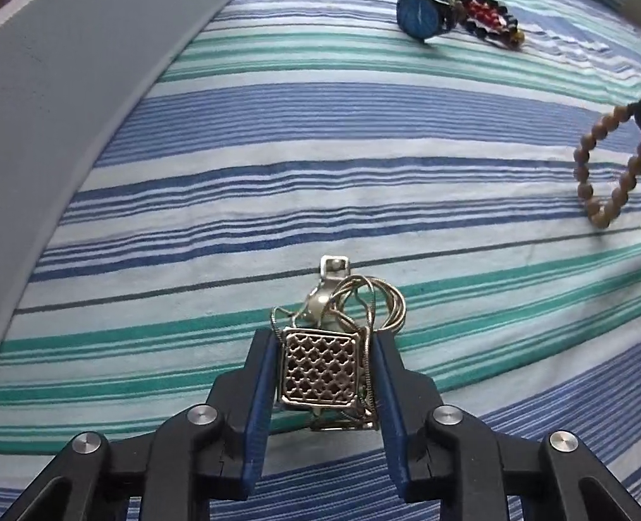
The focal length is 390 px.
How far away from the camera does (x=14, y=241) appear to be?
0.415ft

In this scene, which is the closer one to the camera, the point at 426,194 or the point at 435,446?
the point at 435,446

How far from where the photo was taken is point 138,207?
0.546 feet

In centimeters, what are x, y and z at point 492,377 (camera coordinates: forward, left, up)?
(15.2, -7.4, -5.1)

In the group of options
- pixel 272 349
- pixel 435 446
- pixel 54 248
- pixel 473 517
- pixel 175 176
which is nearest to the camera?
pixel 473 517

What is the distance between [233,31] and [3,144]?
196mm

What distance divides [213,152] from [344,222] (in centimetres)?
7.6

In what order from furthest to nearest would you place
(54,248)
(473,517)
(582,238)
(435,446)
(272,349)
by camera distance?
1. (582,238)
2. (54,248)
3. (272,349)
4. (435,446)
5. (473,517)

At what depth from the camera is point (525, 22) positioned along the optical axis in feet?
1.149

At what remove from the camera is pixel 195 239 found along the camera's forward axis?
6.44 inches

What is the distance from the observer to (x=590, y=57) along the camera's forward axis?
348 millimetres

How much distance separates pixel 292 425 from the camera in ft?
0.438

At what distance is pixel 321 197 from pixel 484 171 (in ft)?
0.333

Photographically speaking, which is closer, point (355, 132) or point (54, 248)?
point (54, 248)

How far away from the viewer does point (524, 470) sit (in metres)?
0.063

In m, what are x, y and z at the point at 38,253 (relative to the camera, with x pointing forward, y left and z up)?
(0.145, 0.129, 0.002)

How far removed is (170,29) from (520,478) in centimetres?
27.0

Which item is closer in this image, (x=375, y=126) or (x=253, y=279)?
(x=253, y=279)

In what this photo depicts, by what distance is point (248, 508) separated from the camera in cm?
11.6

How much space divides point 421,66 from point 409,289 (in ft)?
0.592

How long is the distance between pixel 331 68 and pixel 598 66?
363 mm

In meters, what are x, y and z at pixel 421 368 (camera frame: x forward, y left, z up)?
(0.151, -0.041, -0.044)

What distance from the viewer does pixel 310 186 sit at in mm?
185
